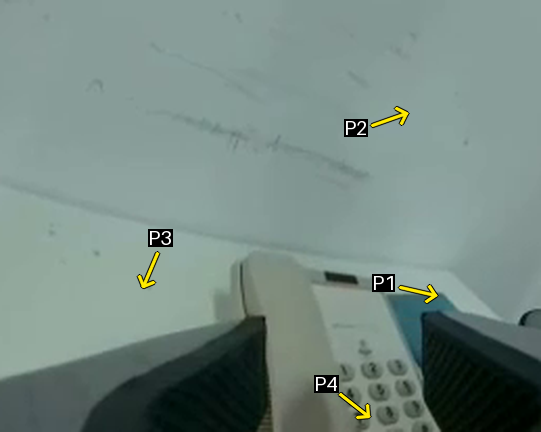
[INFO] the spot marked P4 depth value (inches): 8
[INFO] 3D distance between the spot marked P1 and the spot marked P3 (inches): 17
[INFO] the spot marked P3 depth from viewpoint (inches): 12
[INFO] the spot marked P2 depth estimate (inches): 16
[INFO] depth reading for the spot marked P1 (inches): 18
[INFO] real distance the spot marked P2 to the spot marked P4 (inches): 15
